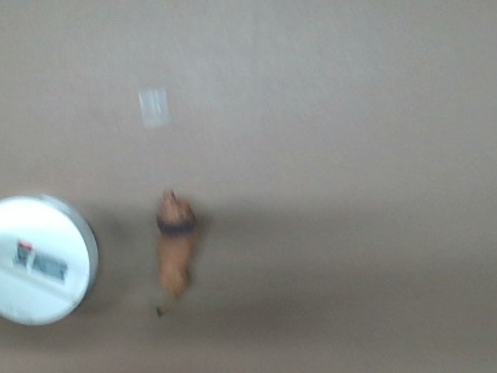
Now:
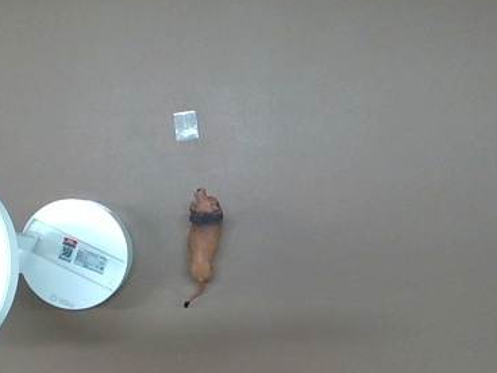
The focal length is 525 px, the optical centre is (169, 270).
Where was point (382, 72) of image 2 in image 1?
[391, 36]
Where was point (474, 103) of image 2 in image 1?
out of view
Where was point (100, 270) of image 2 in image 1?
[61, 278]
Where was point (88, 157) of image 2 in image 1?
[41, 145]
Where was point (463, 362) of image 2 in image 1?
[468, 371]
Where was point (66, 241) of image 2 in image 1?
[21, 246]
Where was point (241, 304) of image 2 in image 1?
[221, 310]
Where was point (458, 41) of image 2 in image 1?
out of view
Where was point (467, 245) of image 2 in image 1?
[482, 243]
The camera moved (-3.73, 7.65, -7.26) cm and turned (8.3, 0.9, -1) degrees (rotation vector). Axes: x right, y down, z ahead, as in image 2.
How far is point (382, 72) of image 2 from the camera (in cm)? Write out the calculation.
Match in image 1: (391, 36)
Lens distortion: small
With the camera's turn undone = (391, 36) rotated by (-8.3, -0.9, 1) degrees = (374, 127)
Shift in y = 127 - 72 = 55 px
Pixels from centre = 127 - 270 = -143 px
Depth = (focal length · move down - pixels from centre · move ahead) / shift = (525 · 7.65 - (-143) · (-7.26)) / 55 = (4016.25 - 1038.18) / 55 = 2978.07 / 55 = 54.1 cm
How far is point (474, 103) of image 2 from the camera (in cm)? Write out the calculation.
Match in image 1: out of view, so can't triangulate
Depth by eye ≈ 53.5 cm
